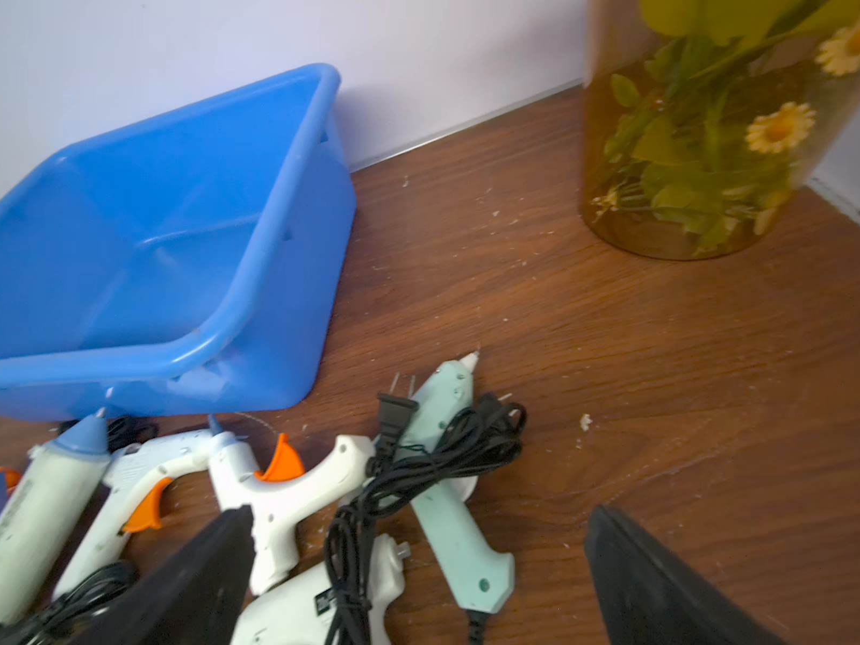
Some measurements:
- If a caption for this image read 'the pale blue glue gun at (477, 570) is on the left, the orange trigger at (287, 466) is on the right', would the caption contain an error?
= yes
- If a crop box centered on the pale blue glue gun at (477, 570) were slid until it was centered on the orange trigger at (287, 466), would it slide left or right?
= left
- Would nudging the big white glue gun at (287, 616) a little to the left in the camera's view make the gap between the big white glue gun at (287, 616) and the gripper smaller or larger?
= larger
